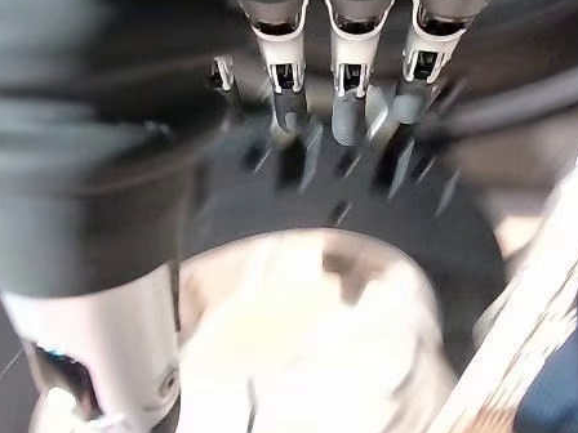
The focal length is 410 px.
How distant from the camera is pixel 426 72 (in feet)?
0.488

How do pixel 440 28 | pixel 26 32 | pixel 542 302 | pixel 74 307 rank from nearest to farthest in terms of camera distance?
pixel 26 32
pixel 74 307
pixel 440 28
pixel 542 302

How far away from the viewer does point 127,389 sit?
8.0cm

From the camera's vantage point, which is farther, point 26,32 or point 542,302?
point 542,302

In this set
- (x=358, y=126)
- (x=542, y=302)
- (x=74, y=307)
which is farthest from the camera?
(x=542, y=302)

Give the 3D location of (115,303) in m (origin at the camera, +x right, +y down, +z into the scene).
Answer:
(-0.029, 0.015, 0.070)

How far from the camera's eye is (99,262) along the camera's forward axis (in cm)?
6.3

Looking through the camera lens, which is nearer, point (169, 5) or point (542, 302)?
point (169, 5)

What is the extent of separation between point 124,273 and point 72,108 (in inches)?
1.09

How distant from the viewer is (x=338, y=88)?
16.4 centimetres

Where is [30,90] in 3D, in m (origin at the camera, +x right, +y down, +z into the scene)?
(-0.030, -0.015, 0.049)

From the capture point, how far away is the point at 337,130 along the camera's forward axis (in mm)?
181

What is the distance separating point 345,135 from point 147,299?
130mm

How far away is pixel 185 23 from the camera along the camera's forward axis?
0.054 m

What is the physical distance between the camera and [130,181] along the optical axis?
0.058m

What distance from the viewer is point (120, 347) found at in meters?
0.075

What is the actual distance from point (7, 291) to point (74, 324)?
0.011 meters

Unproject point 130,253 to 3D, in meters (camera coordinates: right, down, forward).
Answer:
(-0.025, 0.006, 0.066)

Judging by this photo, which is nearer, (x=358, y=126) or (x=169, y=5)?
(x=169, y=5)

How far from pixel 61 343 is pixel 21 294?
12 millimetres

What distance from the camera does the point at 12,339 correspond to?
0.726ft

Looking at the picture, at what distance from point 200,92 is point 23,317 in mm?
46
